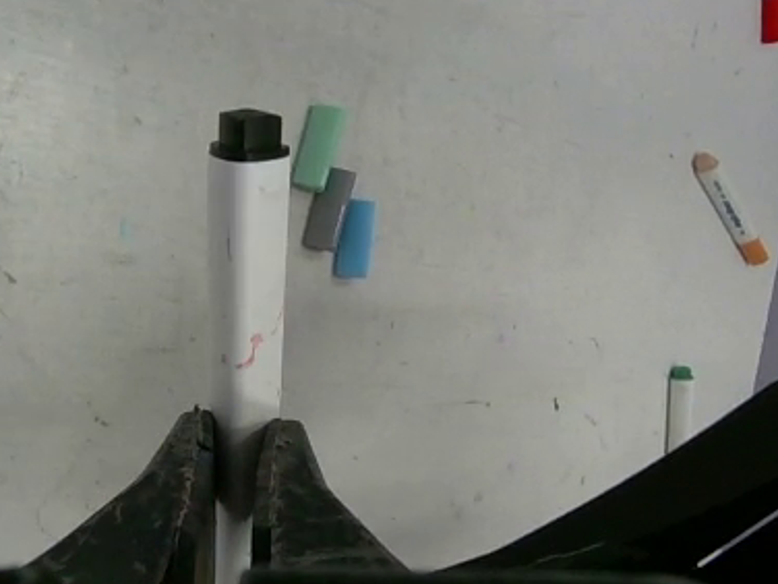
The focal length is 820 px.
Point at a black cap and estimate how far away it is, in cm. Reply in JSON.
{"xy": [249, 133], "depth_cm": 11.6}
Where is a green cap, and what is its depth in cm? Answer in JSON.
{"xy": [319, 148], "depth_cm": 29.6}
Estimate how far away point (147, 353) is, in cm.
27.5
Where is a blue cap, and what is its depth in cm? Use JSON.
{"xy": [354, 239], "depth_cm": 31.4}
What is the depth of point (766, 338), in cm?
64.7
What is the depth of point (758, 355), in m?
0.608
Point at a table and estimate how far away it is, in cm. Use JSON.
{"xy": [44, 7], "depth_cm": 23.2}
